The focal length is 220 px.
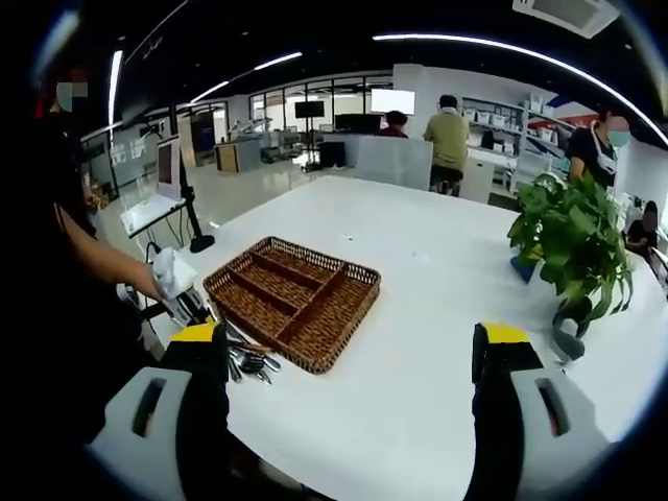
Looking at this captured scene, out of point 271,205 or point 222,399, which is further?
point 271,205

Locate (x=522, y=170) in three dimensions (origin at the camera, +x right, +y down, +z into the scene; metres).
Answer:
(2.050, -0.717, 1.876)

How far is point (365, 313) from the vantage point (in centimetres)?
43.9

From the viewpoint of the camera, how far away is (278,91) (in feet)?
17.200

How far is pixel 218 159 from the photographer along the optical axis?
4590mm

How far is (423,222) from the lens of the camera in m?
0.877

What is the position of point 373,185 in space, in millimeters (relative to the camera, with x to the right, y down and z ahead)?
(157, -267, 1223)

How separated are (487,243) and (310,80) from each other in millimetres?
6205

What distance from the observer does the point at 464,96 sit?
3649 mm

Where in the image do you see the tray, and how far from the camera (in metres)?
(334, 353), 0.338 metres

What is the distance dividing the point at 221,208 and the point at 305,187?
2.352m

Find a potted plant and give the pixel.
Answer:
(575, 245)

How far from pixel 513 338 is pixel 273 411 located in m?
0.345

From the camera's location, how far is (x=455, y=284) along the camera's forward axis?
0.532m

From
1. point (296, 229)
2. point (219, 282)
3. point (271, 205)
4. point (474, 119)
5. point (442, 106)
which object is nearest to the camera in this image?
point (219, 282)

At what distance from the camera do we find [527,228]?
1.326ft

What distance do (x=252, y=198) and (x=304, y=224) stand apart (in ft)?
8.960

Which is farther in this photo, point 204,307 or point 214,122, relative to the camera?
point 214,122

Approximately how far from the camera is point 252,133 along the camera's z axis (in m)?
4.908
